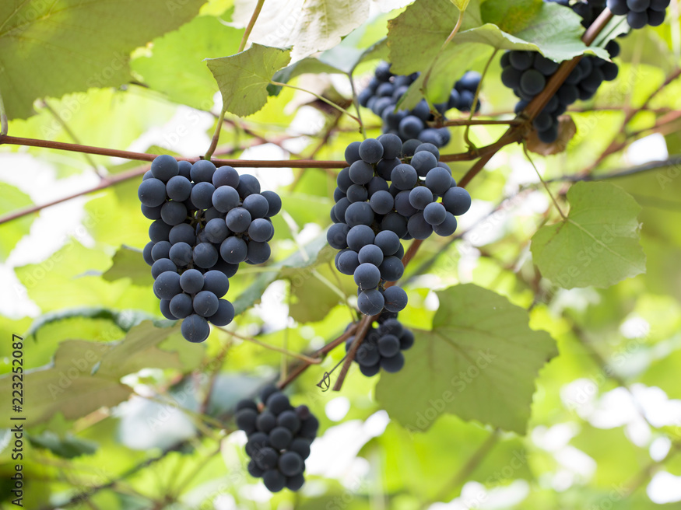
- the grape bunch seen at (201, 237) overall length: 10.5 centimetres.
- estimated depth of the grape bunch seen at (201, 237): 41.6 centimetres.
